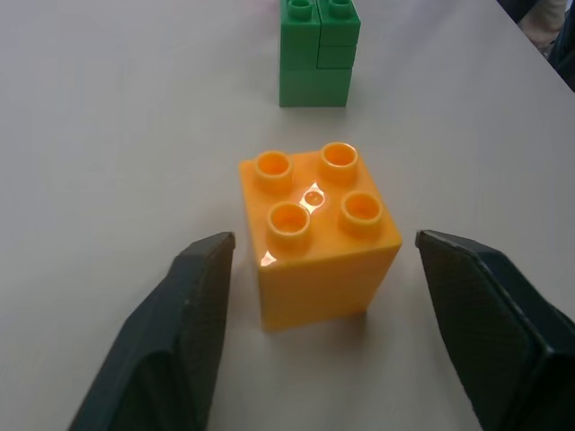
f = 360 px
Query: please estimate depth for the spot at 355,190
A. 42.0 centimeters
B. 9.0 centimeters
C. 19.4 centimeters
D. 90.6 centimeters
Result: B
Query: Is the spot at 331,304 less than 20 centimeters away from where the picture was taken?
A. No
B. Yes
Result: B
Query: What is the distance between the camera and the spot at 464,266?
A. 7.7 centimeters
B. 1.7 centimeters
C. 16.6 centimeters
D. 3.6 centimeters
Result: A
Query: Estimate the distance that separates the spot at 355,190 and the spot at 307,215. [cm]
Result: 1.9 centimeters
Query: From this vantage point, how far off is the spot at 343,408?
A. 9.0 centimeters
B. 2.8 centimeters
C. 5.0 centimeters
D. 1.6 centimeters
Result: A
